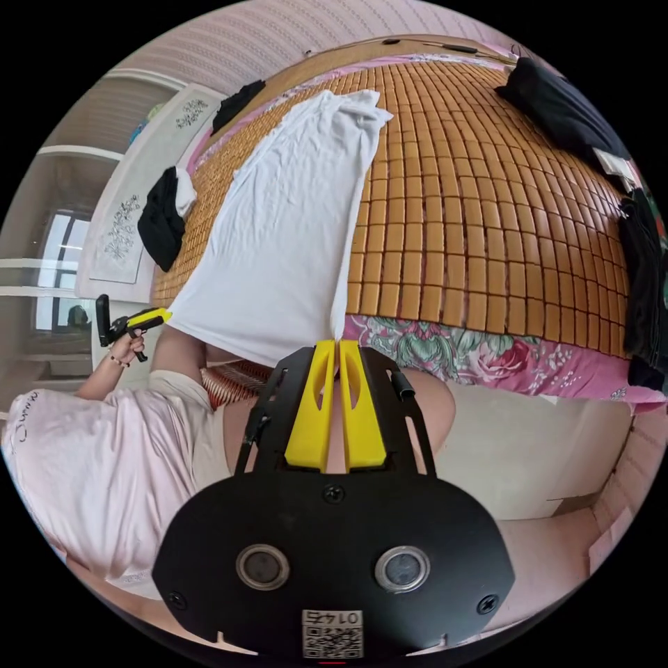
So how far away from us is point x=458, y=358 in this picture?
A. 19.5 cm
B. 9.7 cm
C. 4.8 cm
A. 19.5 cm
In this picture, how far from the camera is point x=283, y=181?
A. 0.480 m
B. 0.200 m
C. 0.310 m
C. 0.310 m
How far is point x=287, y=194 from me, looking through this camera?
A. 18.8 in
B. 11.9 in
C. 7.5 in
B. 11.9 in
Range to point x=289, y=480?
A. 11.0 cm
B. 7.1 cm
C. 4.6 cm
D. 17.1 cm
C. 4.6 cm
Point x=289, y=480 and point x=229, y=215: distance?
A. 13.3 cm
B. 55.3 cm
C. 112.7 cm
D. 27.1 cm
B. 55.3 cm
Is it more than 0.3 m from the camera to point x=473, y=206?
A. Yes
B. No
B. No
